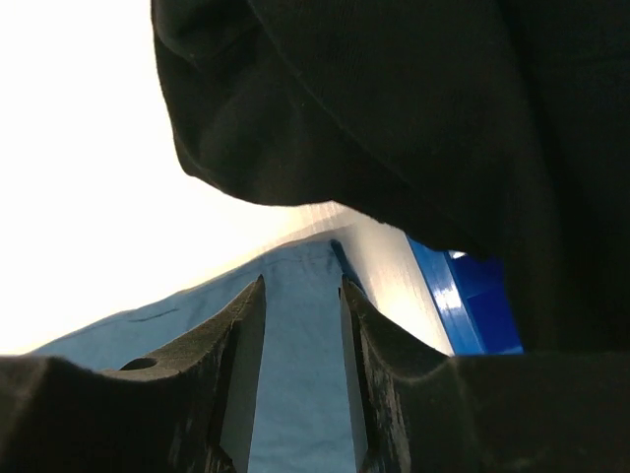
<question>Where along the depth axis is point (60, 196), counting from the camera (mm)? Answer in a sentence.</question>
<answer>Point (60, 196) has a depth from the camera of 235 mm.</answer>
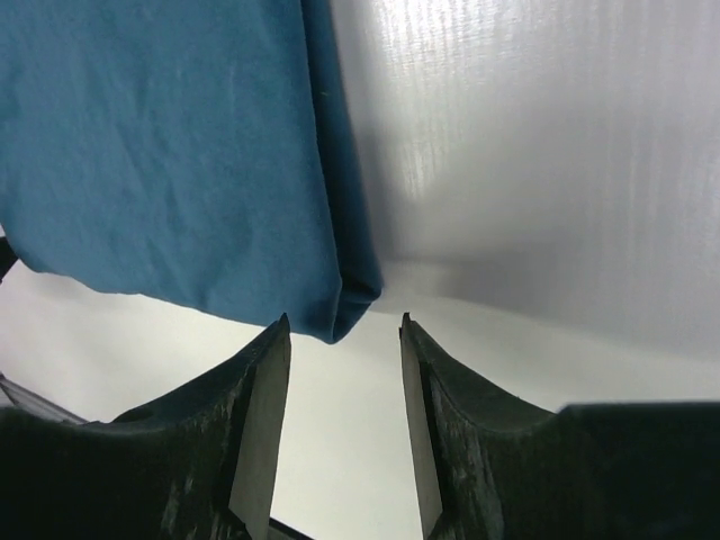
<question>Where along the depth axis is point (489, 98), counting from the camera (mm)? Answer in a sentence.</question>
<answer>Point (489, 98) has a depth from the camera of 120 mm.</answer>
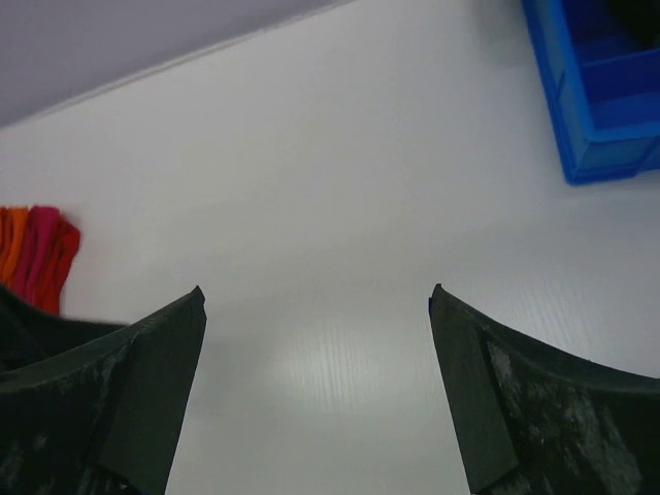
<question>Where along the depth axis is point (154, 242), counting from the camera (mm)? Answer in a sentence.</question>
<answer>Point (154, 242) has a depth from the camera of 518 mm.</answer>
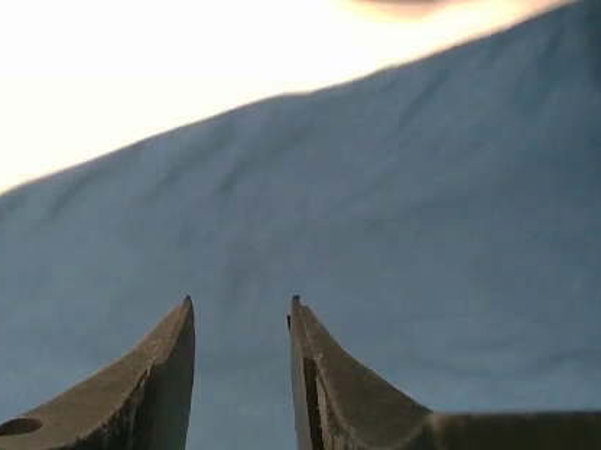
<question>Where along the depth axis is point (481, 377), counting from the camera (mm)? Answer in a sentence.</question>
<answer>Point (481, 377) has a depth from the camera of 231 mm.</answer>
